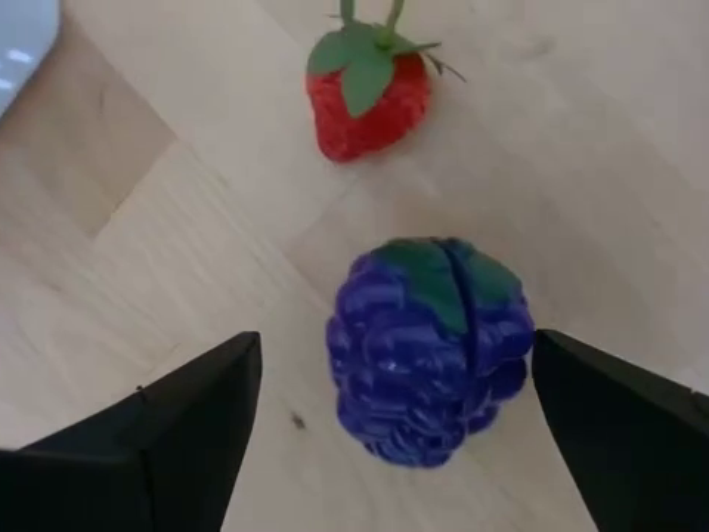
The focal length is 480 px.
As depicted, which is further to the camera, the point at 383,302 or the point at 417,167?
the point at 417,167

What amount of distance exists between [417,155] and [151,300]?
0.331ft

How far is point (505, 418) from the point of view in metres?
0.147

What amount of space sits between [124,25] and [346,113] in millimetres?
90

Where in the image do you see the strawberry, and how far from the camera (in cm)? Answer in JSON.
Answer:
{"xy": [370, 86], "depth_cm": 11.4}

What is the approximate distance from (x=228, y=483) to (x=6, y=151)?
0.154 m

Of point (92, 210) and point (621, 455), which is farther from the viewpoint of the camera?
point (92, 210)

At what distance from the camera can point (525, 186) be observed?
140mm

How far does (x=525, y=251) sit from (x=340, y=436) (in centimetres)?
8.4

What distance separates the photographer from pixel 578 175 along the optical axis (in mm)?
137

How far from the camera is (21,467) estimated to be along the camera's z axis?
0.039 m

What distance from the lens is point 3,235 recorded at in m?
0.172

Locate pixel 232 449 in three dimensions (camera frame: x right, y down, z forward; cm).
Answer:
(-2.2, 3.4, 8.7)

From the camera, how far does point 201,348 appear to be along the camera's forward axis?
161 millimetres

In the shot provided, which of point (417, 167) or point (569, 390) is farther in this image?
point (417, 167)

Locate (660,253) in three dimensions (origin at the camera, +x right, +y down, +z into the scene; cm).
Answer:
(8.6, -0.4, 13.4)

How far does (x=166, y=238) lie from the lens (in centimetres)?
15.9

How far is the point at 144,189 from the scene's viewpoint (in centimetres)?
15.9
